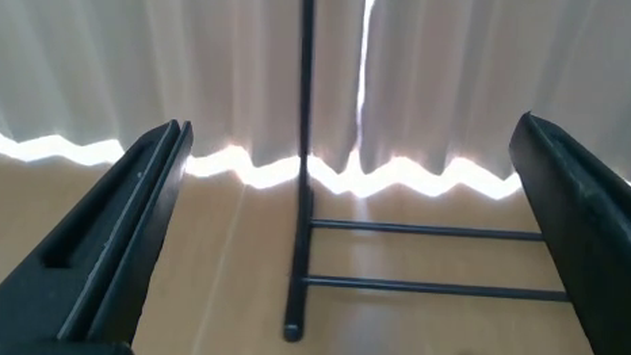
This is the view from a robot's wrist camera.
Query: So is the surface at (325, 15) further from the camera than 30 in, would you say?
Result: yes
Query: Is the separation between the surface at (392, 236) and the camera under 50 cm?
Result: no
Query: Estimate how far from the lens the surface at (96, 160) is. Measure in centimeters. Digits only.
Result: 119.1
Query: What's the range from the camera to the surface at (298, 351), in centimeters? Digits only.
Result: 80.9
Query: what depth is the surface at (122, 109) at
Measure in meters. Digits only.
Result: 1.097
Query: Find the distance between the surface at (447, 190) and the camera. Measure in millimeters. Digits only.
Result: 1128
